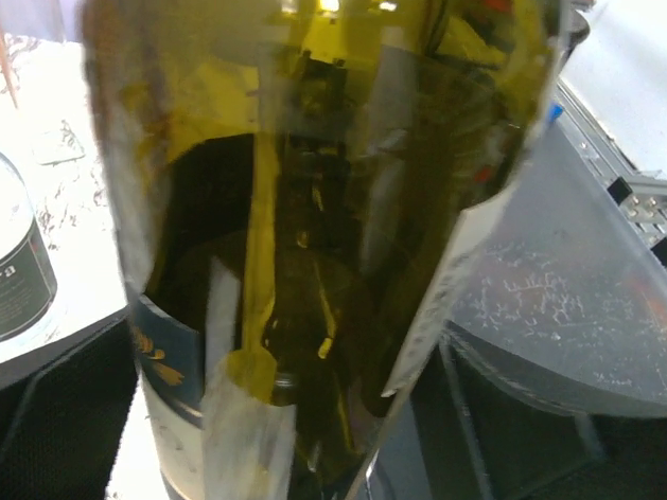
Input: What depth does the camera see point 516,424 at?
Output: 7.2 cm.
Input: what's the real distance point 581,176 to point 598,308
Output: 25.3 cm.
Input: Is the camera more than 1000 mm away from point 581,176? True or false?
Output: False.
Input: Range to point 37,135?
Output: 46.7 cm.
